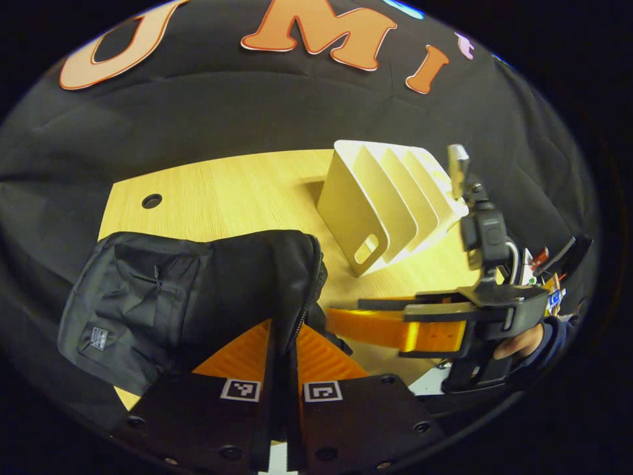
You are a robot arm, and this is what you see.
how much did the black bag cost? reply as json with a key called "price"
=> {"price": "can't tell from the photo"}
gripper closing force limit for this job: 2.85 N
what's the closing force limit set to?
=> 2.85 N
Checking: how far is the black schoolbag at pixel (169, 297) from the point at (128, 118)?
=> Around 0.496 m
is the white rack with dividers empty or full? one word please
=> empty
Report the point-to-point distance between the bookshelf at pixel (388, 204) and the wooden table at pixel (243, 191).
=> Around 0.353 m
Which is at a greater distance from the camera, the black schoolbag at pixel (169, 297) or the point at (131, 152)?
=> The point at (131, 152)
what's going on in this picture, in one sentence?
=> robot grippers with orange fingers are at a wooden table holding a black bag and a white divided rack, with a dark cloth and big orange letters behind it.
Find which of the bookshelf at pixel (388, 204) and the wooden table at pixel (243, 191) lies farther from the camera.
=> The wooden table
